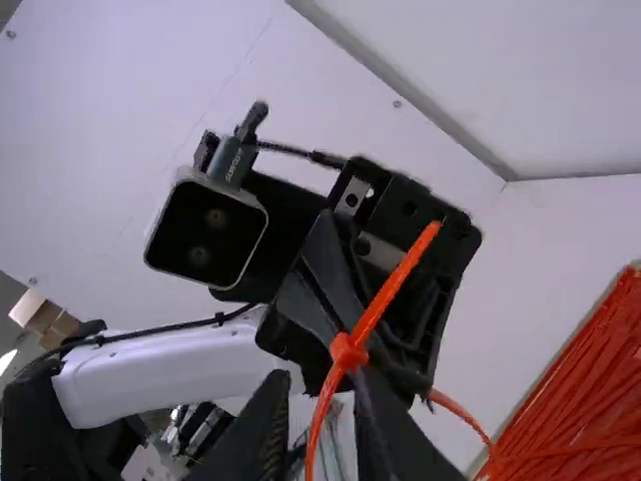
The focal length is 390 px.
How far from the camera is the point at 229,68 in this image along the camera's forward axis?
2.552 ft

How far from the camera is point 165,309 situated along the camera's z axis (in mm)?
816

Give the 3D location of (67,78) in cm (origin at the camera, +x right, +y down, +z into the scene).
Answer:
(-49.1, -32.1, 75.0)

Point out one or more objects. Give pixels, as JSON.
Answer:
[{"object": "spare ties", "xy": [591, 402]}, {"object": "cable tie", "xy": [386, 291]}]

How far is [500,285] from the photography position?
0.667m

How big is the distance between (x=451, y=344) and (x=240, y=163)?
0.618 m

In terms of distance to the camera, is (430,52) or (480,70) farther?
(430,52)

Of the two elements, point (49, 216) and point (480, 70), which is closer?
point (480, 70)

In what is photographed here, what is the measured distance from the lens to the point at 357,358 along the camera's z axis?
10.2 cm

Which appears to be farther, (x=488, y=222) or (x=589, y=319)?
(x=488, y=222)

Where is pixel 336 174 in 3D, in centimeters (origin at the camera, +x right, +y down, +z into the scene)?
(3.0, -14.6, 82.1)

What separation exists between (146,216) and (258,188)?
699mm

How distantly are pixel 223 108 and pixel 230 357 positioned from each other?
631 mm

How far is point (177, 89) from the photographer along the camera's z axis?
77.2 cm

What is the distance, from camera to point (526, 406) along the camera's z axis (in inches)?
18.38

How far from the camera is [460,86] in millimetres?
714

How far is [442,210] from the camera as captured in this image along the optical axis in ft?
0.568

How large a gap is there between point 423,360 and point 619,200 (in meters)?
0.597
